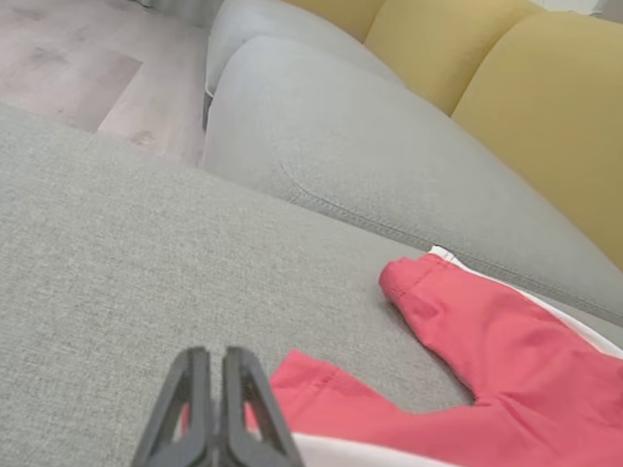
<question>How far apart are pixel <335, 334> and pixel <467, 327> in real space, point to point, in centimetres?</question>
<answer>8.0 centimeters</answer>
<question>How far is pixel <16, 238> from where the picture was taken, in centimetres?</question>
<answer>23.7 centimeters</answer>
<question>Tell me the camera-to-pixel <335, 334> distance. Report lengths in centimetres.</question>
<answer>28.1 centimeters</answer>
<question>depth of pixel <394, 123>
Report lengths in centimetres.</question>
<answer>100.5 centimeters</answer>
